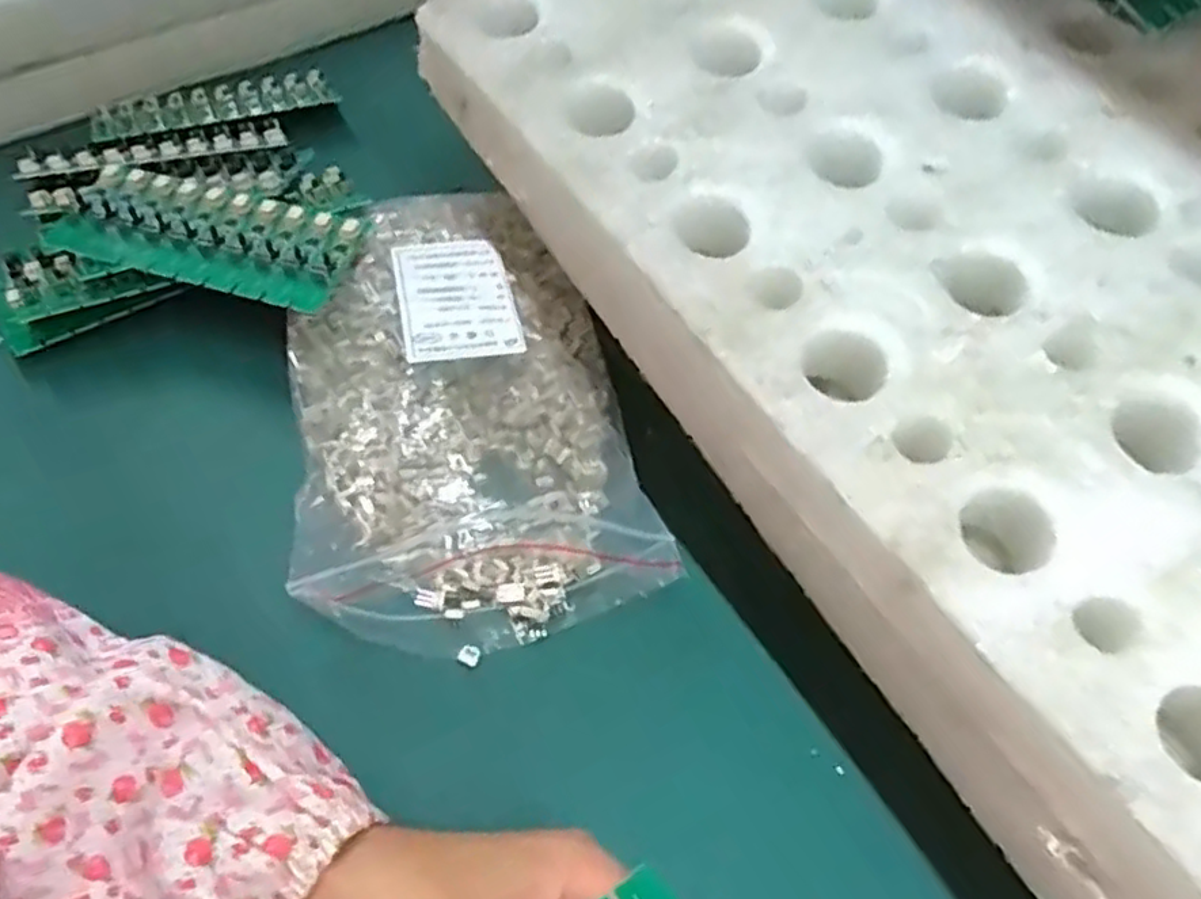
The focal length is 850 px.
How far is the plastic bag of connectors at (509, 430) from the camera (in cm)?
38.2
